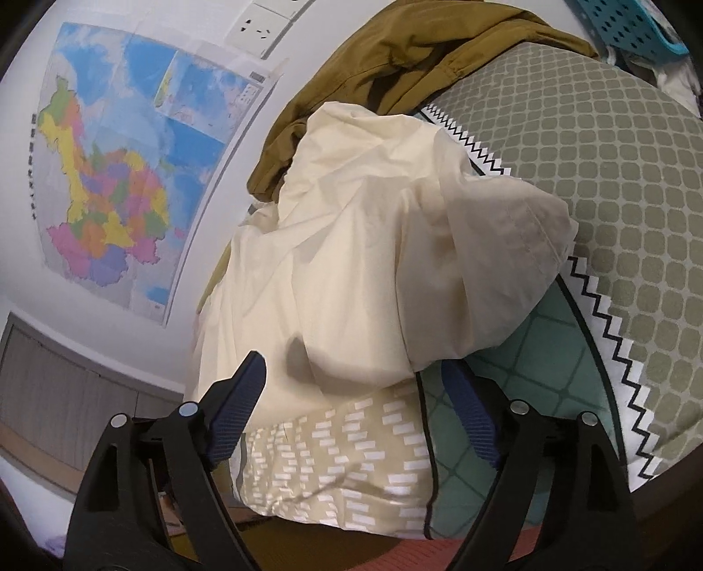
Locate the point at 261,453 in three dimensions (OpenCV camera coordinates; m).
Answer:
(-0.093, 0.171, 0.223)

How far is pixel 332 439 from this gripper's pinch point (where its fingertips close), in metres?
0.07

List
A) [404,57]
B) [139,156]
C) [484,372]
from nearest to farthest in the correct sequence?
[484,372], [404,57], [139,156]

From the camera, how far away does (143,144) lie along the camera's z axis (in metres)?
0.38

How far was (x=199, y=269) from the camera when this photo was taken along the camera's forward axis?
2.219 feet

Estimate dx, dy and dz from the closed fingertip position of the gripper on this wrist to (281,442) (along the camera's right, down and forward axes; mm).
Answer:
(-63, 101, 70)

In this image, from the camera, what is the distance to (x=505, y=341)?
0.10 metres

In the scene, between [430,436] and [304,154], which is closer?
[430,436]

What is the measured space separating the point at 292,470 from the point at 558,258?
21.7cm

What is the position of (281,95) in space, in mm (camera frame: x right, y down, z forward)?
(-128, -334, 385)

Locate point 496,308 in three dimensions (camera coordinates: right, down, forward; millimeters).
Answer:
(51, 9, 87)

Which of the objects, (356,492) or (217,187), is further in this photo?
(217,187)

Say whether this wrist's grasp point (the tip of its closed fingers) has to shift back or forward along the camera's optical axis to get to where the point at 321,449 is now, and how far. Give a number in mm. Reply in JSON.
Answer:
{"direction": "forward", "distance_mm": 27}

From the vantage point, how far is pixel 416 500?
0.10 metres

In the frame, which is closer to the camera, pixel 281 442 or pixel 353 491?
pixel 353 491

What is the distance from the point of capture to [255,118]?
16.26 inches

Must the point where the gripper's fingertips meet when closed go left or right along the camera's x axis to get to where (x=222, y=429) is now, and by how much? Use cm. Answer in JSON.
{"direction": "left", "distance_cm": 4.2}

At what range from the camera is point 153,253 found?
60.2cm

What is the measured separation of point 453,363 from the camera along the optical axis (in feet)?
0.32

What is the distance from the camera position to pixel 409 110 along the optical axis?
0.22 metres

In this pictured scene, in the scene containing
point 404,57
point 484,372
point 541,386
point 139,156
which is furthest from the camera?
point 139,156

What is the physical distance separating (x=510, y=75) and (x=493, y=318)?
190 millimetres

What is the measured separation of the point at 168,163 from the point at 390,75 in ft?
1.59

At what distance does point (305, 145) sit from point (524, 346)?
0.24 meters

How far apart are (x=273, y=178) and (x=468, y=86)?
28.6cm

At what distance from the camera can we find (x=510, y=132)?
127 millimetres

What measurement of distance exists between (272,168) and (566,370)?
389 mm
